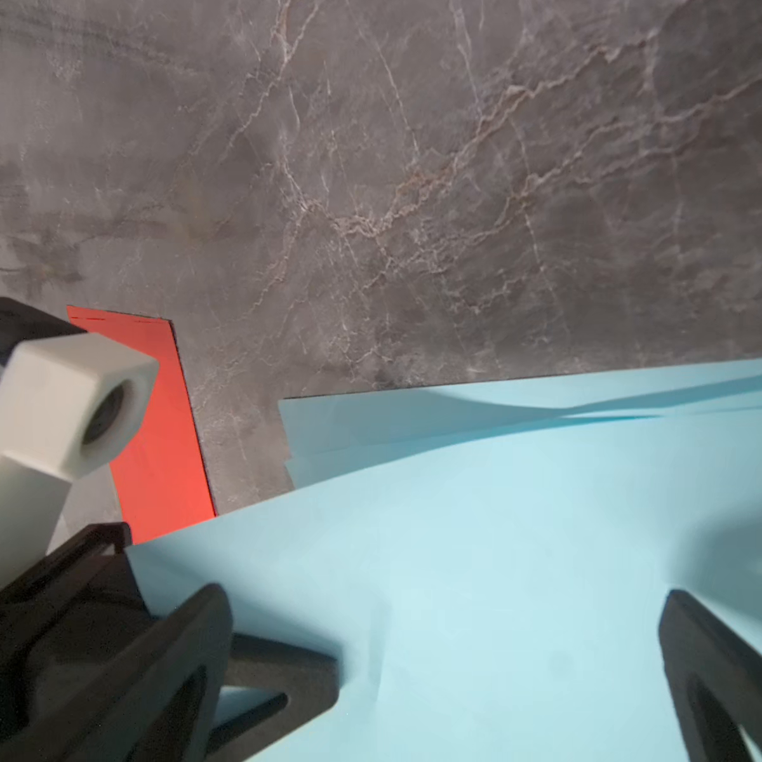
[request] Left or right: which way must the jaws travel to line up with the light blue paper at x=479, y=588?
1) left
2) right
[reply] 2) right
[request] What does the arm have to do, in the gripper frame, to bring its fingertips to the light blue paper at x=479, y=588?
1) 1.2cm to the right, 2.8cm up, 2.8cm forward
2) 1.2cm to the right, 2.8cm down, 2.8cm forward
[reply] 2) 1.2cm to the right, 2.8cm down, 2.8cm forward
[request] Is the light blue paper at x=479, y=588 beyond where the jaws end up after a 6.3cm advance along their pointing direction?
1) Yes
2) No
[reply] 2) No
